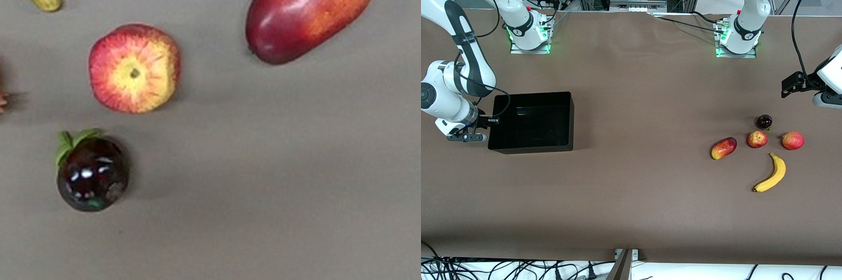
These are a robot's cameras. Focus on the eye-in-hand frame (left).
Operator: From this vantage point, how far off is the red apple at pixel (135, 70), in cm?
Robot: 49.5 cm
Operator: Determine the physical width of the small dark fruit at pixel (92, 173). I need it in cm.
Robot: 5.5 cm
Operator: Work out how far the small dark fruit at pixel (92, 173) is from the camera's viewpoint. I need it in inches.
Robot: 20.6 in
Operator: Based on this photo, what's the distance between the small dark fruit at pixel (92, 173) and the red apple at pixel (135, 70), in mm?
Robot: 94 mm
